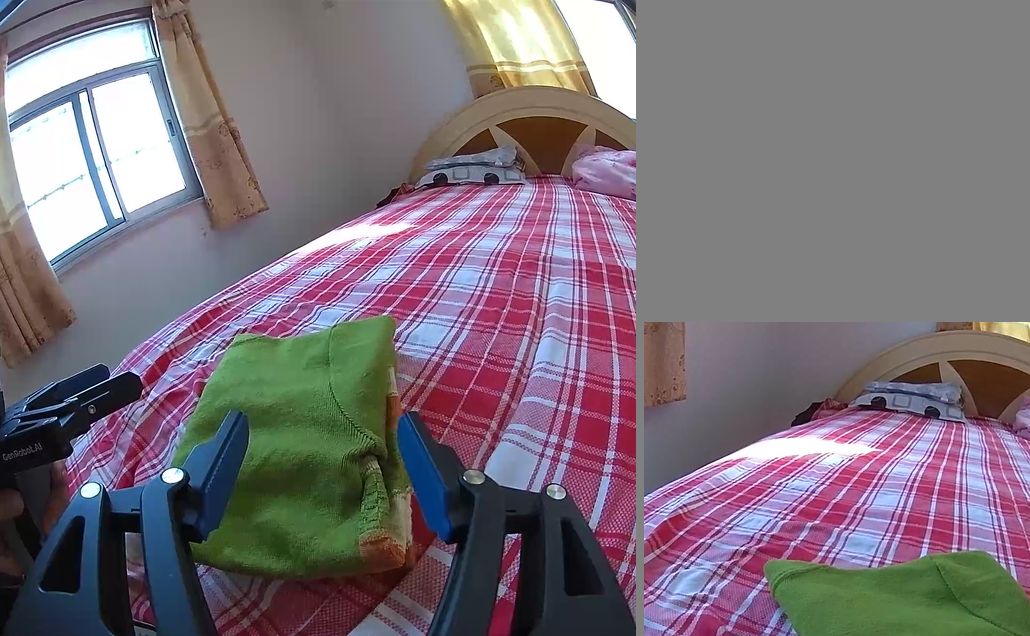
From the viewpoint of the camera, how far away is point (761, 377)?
195.6cm

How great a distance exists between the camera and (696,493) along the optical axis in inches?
21.06

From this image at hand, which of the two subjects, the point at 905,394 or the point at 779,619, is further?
the point at 905,394

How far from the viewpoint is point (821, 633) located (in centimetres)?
20.6

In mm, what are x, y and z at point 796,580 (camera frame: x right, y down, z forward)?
(-37, 88, 275)

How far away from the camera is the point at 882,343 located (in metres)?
1.872

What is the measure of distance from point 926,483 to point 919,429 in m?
0.651

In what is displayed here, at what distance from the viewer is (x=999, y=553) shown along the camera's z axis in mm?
399

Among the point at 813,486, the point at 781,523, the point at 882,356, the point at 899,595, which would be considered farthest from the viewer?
the point at 882,356

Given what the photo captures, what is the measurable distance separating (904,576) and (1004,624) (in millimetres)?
106

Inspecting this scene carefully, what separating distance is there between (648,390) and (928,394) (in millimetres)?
1284

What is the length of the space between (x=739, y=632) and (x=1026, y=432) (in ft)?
4.899

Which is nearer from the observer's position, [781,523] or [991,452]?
[781,523]

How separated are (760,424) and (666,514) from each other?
64.22 inches

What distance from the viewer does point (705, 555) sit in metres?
0.375

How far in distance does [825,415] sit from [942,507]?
1.361 meters

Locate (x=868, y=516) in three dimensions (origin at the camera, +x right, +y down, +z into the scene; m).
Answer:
(0.048, 0.058, 0.492)

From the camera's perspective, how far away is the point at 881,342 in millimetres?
1872

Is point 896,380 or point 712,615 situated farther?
point 896,380

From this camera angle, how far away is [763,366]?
1.941 meters

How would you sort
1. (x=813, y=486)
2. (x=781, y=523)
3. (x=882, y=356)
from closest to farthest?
(x=781, y=523), (x=813, y=486), (x=882, y=356)

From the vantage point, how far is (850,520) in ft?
1.573

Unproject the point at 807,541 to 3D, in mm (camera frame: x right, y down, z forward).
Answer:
(-40, 81, 416)
